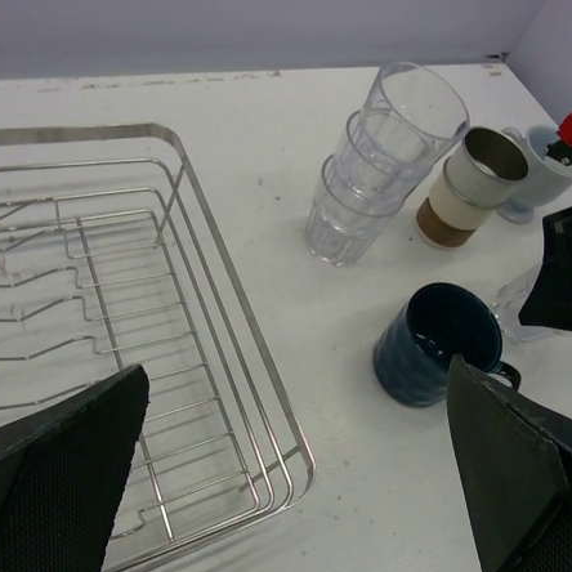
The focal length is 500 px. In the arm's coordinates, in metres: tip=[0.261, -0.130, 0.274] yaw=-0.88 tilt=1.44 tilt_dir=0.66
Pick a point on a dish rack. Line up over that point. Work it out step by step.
Dish rack: pixel (67, 260)
Where the gripper would land: (210, 535)
Offset right in the picture ≈ -0.146 m
Offset up in the picture ≈ 0.218 m
Picture right, in the arm's axes = (cos(yaw), sin(yaw)) = (cos(-0.88), sin(-0.88)) = (0.637, -0.771)
Picture up, in the arm's axes = (-sin(yaw), cos(yaw)) = (0.771, 0.637)
Move = offset right × picture right + offset up × picture up = -0.146 × (0.637, -0.771) + 0.218 × (0.771, 0.637) = (0.075, 0.251) m
New position = tip + move = (0.261, -0.130) + (0.075, 0.251) = (0.336, 0.121) m
Length of the move = √(0.075² + 0.251²) = 0.262 m
Lined up already (within 0.02 m)? 0.262 ≥ 0.02, so no
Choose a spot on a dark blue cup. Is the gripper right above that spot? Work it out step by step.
Dark blue cup: pixel (446, 322)
Where the gripper would land: (210, 535)
Offset right in the picture ≈ 0.192 m
Offset up in the picture ≈ 0.192 m
Picture right, in the arm's axes = (cos(yaw), sin(yaw)) = (cos(-0.88), sin(-0.88)) = (0.637, -0.771)
Picture up, in the arm's axes = (-sin(yaw), cos(yaw)) = (0.771, 0.637)
Move = offset right × picture right + offset up × picture up = 0.192 × (0.637, -0.771) + 0.192 × (0.771, 0.637) = (0.270, -0.026) m
New position = tip + move = (0.261, -0.130) + (0.270, -0.026) = (0.531, -0.156) m
Length of the move = √(0.270² + (-0.026)²) = 0.271 m
Lined up (within 0.02 m)? 0.271 ≥ 0.02, so no
